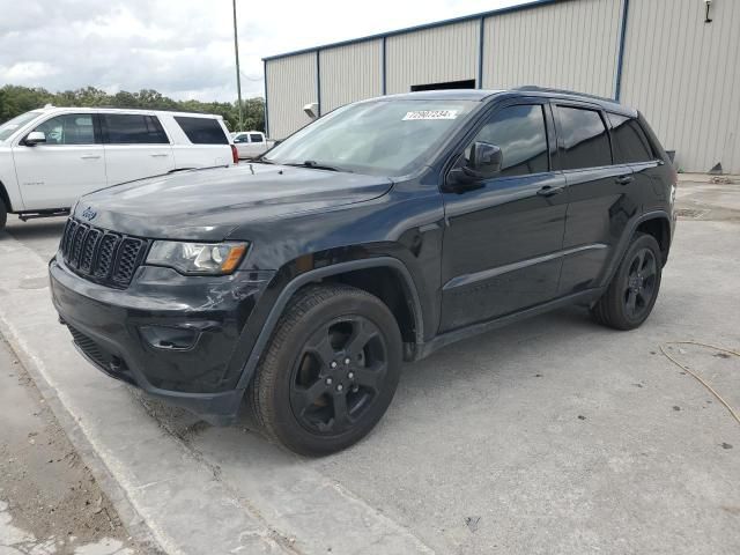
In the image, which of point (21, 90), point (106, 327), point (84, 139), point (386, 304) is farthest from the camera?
point (21, 90)

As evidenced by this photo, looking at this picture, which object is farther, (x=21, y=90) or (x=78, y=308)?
(x=21, y=90)

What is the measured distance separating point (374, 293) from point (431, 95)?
149cm

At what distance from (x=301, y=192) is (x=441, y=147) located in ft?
2.89

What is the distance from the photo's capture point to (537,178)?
3.84 metres

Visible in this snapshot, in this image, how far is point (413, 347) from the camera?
3289mm

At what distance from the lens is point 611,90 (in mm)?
19141

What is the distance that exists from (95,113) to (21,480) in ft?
25.2

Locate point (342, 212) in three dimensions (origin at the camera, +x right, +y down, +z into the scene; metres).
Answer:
(-0.12, -0.30, 2.87)

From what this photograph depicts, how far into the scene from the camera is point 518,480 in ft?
9.24

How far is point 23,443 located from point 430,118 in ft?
9.20

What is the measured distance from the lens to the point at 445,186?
3.28m

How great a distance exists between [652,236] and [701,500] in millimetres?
2783

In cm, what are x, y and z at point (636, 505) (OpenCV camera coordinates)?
(112, 96, 262)

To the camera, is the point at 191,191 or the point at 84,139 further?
the point at 84,139

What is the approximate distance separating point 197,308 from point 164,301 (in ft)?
0.47

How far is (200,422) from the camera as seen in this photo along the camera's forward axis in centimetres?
334

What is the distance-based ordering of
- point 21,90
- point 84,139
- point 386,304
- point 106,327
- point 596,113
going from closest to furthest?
point 106,327 < point 386,304 < point 596,113 < point 84,139 < point 21,90

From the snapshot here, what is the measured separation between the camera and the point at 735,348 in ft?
14.8

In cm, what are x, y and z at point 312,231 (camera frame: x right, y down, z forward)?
(-25, -20, 274)

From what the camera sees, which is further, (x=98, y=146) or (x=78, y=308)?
(x=98, y=146)

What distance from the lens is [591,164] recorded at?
4324mm

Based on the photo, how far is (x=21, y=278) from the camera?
6.39 m
